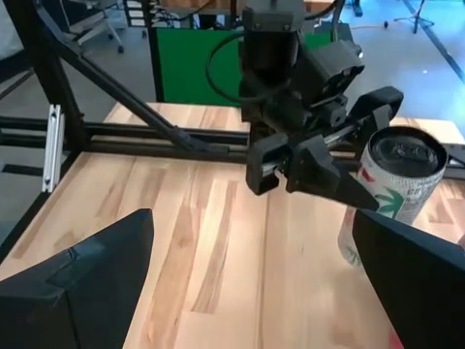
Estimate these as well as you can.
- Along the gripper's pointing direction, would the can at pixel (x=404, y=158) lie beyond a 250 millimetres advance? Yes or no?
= No.
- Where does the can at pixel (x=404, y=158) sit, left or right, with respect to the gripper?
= right
